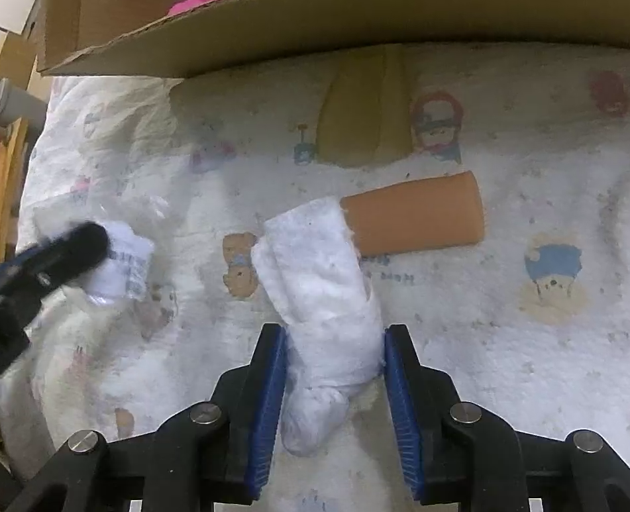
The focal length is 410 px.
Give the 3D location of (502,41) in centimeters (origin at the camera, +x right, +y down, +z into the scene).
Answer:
(7.2, -8.3, 13.1)

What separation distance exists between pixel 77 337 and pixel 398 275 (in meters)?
0.201

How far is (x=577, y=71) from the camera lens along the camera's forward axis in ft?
0.389

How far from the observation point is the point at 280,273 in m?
0.120

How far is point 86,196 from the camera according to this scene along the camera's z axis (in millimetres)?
242

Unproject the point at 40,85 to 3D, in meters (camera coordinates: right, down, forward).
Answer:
(-1.285, -0.764, 1.455)

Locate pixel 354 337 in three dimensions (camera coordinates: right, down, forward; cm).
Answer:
(1.1, 2.2, 11.0)

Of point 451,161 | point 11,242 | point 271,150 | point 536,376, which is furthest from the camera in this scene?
point 11,242

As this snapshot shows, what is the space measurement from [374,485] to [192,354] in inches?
3.99

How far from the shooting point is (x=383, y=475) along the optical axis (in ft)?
0.409

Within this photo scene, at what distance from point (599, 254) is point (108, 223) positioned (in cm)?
19.8

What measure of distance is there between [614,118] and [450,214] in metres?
0.073

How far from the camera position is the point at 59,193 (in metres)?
0.251

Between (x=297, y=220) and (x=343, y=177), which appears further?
(x=343, y=177)

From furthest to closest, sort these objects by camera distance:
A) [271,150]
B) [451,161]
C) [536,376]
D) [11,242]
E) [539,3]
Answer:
[11,242]
[271,150]
[451,161]
[536,376]
[539,3]

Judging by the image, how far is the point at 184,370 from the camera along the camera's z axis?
180 millimetres

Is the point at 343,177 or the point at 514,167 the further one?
the point at 343,177

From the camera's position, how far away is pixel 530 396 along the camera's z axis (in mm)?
113

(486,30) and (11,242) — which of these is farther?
(11,242)

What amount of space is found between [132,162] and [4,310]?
0.131 metres

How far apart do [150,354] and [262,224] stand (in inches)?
3.54

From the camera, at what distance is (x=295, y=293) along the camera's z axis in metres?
0.115

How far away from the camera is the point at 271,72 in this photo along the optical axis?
6.89 inches
